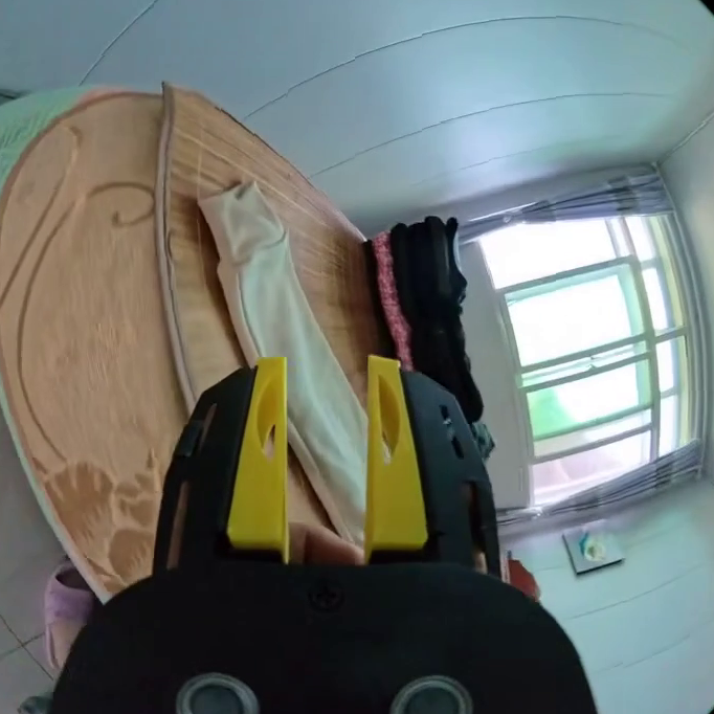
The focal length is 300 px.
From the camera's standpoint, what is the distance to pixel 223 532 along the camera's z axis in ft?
0.188

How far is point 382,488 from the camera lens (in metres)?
0.073

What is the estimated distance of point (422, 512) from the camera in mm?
68

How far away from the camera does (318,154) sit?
1.423 m

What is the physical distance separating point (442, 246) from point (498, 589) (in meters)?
0.982

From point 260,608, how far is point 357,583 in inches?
0.76

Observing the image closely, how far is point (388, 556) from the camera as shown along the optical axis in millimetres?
61

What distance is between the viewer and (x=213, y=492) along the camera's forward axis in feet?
0.212

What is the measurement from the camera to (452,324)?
90.8cm

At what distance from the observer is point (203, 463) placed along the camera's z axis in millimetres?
71

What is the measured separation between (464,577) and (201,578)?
0.053m

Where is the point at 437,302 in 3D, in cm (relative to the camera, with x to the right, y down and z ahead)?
(25.4, -17.2, 90.7)

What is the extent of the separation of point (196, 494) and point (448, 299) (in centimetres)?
92.0

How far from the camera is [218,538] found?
56 mm

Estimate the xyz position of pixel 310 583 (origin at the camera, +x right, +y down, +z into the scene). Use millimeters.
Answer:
(-8, 43, 46)

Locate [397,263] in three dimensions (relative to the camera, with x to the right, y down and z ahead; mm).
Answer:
(135, -305, 939)
